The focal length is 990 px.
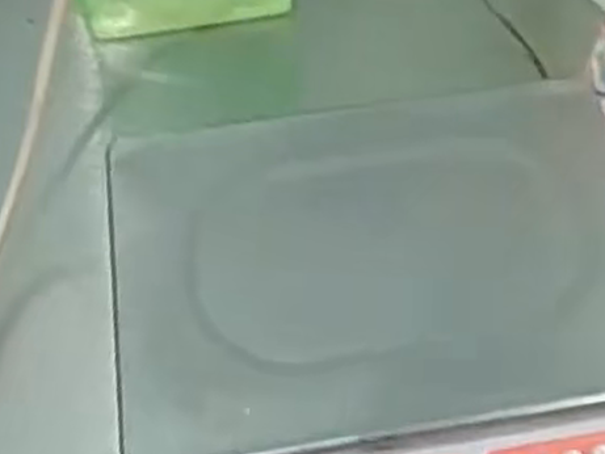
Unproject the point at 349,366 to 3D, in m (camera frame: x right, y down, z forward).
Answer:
(0.026, 0.077, 0.550)

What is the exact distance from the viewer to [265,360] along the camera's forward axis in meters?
0.55

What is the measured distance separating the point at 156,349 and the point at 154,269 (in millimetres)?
50

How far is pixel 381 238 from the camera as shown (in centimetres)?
58.0

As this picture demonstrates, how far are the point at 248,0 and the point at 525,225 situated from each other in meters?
0.39

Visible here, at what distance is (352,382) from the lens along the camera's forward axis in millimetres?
548

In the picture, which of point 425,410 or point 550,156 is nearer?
point 425,410

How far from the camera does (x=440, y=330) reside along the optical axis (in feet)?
1.83

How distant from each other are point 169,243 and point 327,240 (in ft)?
0.30

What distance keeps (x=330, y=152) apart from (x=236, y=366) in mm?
143

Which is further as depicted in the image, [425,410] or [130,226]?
[130,226]

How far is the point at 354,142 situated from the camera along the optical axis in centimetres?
60.4

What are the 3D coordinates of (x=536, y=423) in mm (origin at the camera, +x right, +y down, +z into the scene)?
(130, 109, 546)

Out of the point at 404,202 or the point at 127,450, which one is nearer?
the point at 127,450

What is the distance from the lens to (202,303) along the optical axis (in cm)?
56.6

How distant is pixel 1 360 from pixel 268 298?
240mm

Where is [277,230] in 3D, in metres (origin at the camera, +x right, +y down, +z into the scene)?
(-0.014, 0.002, 0.583)

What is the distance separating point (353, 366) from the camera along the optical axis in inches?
21.69

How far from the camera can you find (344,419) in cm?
54.3

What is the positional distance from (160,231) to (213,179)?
0.143 ft

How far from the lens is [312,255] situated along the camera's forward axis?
0.58 m
